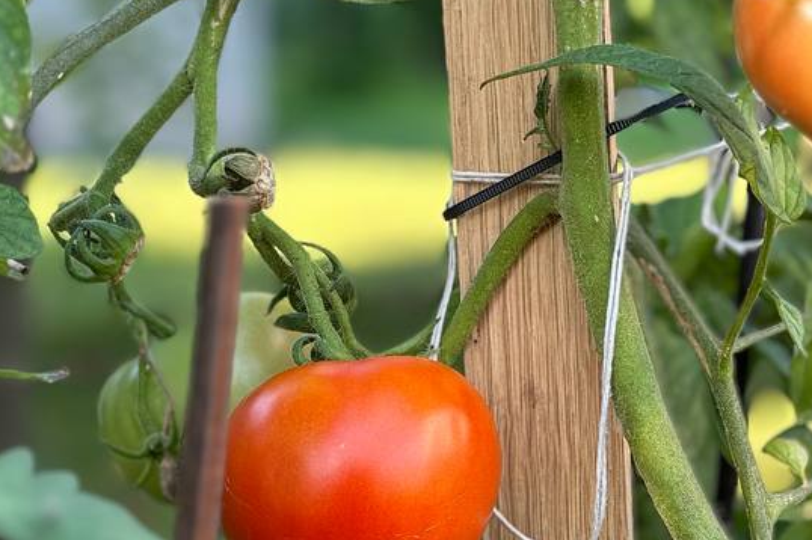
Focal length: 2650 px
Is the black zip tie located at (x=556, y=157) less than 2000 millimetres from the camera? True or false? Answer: true
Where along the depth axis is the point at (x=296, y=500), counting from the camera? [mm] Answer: 663
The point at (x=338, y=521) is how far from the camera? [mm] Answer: 662
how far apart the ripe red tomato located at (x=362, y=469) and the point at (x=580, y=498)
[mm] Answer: 90
